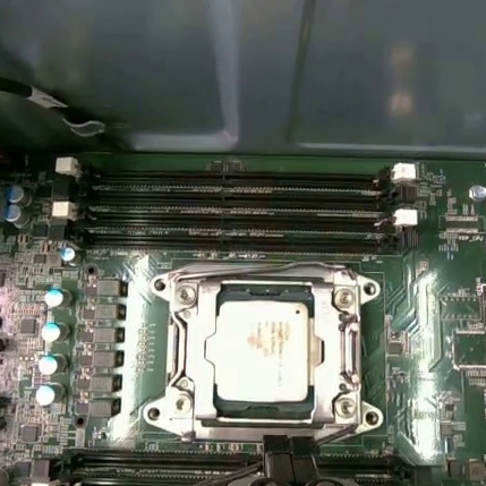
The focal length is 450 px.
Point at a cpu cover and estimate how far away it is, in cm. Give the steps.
Position in the image: (190, 348)
Opposite edges: (260, 440), (262, 264)
Size in the image = √((262 - 260)² + (440 - 264)²) = 176 px
Actual size ≈ 7.6 cm
Distance from the camera = focal length × actual size / size in the image = 450 × 7.6 / 176 = 19.4 cm
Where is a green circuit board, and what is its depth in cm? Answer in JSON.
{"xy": [461, 326], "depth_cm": 20.0}
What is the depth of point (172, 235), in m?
0.205
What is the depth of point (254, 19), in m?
0.125
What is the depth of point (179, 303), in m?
0.197
